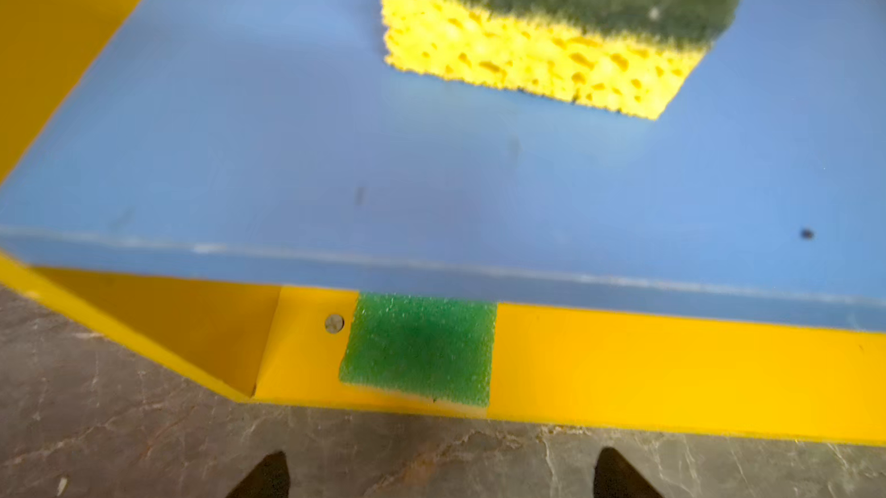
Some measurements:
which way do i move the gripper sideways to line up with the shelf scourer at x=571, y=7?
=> right
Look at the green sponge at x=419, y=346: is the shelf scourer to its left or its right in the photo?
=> right
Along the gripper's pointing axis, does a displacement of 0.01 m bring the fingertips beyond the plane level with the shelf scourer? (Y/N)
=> N
